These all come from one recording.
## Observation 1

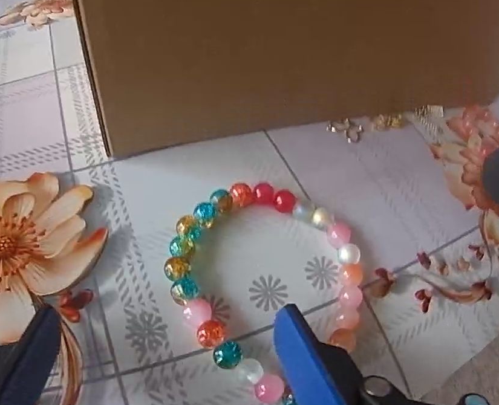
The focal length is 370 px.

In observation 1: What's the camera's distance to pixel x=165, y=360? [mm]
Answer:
118
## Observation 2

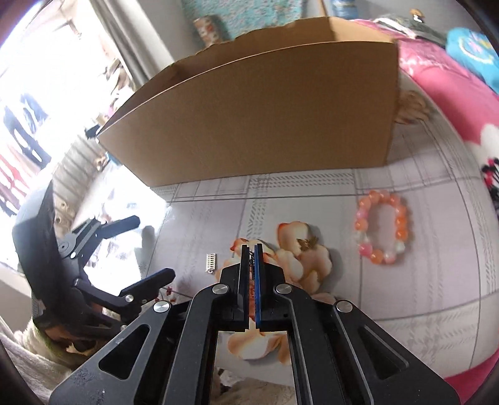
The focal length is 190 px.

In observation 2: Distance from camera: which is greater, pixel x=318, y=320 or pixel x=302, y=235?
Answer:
pixel x=302, y=235
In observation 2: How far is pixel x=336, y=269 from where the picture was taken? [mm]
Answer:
124
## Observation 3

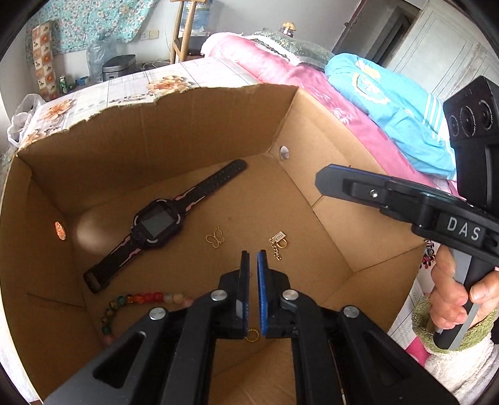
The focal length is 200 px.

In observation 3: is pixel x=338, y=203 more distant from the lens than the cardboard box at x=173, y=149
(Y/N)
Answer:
Y.
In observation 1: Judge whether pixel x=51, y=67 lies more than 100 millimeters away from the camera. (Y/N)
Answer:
Y.
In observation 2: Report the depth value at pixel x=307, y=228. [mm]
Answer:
144
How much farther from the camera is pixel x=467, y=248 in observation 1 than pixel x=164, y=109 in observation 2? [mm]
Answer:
28
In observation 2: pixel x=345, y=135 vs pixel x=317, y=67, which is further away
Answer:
pixel x=345, y=135
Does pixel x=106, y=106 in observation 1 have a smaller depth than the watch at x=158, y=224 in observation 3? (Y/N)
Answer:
Y.
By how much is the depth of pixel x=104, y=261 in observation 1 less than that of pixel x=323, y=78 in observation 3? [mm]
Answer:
399
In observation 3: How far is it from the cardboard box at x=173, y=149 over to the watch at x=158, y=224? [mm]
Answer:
74
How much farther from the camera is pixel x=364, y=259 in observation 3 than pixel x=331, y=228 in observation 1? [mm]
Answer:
34
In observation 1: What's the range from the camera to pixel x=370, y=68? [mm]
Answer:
180
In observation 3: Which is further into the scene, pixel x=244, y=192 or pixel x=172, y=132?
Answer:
pixel x=244, y=192
